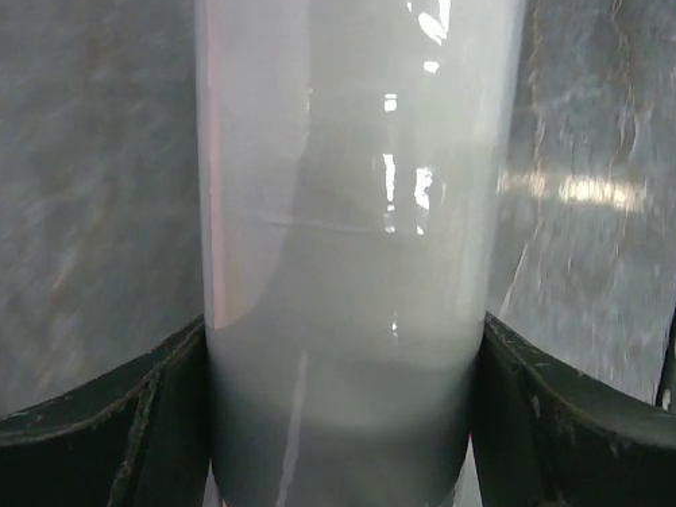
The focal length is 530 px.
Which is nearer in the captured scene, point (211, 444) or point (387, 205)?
point (387, 205)

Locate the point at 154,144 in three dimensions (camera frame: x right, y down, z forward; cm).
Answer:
(-7.3, -4.4, 21.4)

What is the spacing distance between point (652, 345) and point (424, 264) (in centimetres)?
17.6

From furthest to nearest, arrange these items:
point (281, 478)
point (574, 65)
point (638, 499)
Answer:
point (574, 65) → point (281, 478) → point (638, 499)

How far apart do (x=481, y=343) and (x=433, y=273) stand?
1.40 inches

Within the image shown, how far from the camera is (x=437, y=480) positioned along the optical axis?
11.4 cm

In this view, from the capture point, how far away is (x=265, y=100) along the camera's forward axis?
0.08 m

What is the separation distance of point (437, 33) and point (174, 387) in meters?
0.08

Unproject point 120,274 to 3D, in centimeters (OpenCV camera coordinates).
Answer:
(-8.8, 0.8, 21.6)

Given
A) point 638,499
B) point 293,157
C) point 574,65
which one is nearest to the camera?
point 638,499

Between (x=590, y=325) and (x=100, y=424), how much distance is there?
199mm

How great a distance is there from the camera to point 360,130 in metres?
0.08

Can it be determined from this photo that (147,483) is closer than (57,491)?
No

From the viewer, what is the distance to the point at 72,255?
216mm

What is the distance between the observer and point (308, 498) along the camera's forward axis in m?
0.11

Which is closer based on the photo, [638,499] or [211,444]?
[638,499]

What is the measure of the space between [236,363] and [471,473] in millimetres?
156

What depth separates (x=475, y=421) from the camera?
12.9 cm

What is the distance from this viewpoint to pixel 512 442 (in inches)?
3.89

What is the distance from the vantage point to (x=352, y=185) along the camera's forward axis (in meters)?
0.08

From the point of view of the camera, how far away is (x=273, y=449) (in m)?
0.11

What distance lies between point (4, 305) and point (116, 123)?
8.7 cm

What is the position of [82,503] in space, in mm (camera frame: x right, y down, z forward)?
(-32, 32, 68)
